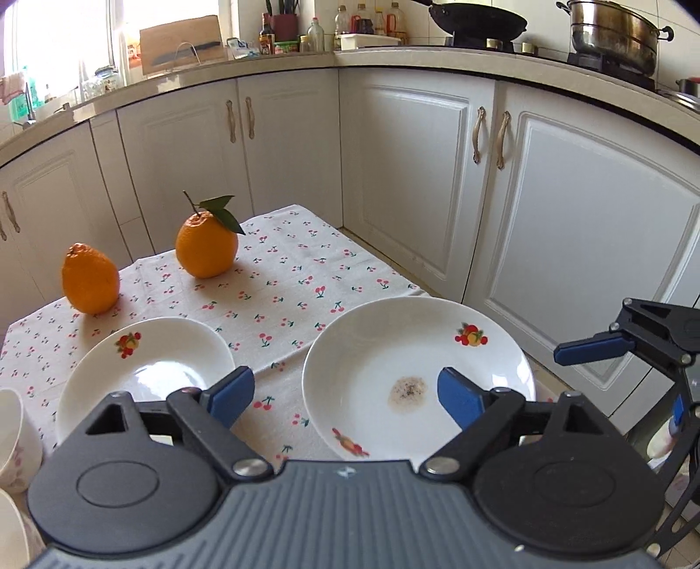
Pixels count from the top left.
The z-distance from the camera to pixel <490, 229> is 77.4 centimetres.
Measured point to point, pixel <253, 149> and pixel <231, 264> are 74.7 centimetres apart.
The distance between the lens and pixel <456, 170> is 77.6 centimetres.
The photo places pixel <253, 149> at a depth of 97.5 centimetres.
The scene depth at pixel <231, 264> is 39.2 centimetres.
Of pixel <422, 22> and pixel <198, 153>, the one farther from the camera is pixel <422, 22>.
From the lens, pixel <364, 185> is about 115.3 centimetres away.
